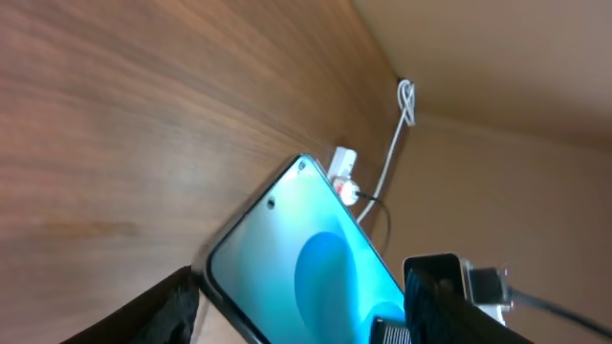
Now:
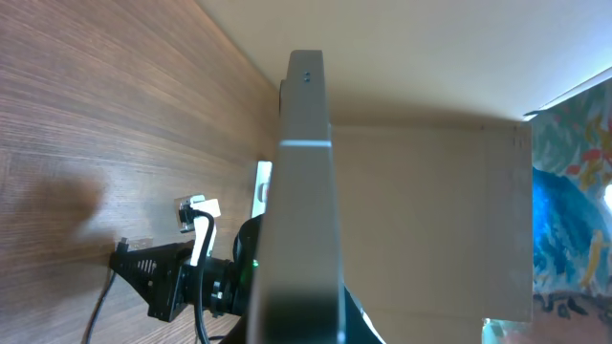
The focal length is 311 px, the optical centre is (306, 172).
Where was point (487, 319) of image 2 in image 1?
out of view
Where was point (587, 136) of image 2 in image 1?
out of view
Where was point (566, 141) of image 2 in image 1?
out of view
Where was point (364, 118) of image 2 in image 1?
[501, 119]
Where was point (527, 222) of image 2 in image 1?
out of view
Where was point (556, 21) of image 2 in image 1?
out of view
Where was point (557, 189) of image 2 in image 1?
out of view
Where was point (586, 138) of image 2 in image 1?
out of view
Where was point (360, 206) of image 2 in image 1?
[462, 233]
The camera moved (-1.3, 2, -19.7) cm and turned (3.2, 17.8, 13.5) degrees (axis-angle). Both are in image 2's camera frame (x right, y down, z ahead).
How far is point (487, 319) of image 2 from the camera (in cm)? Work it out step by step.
Match in image 1: out of view, so can't triangulate
Depth by eye: about 100.6 cm
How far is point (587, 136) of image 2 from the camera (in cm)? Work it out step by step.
Match in image 1: out of view, so can't triangulate
Depth by eye: about 242.6 cm
